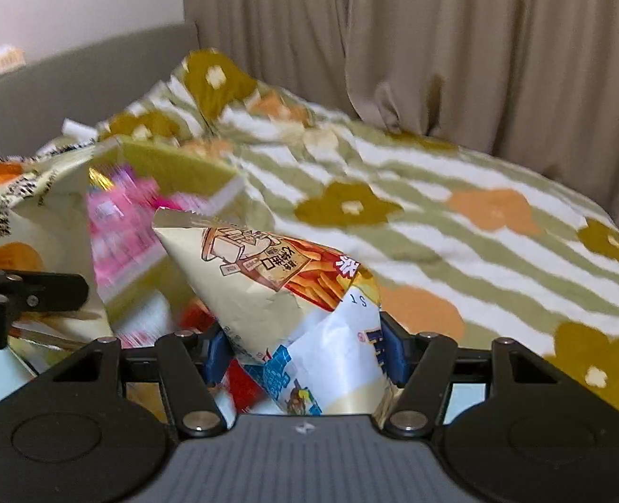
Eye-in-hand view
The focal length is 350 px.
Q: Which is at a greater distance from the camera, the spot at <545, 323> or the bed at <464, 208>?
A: The bed at <464, 208>.
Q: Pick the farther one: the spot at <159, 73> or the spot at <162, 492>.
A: The spot at <159, 73>.
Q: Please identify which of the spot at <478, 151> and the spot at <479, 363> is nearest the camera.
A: The spot at <479, 363>.
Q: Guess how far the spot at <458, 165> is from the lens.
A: Approx. 996 mm.
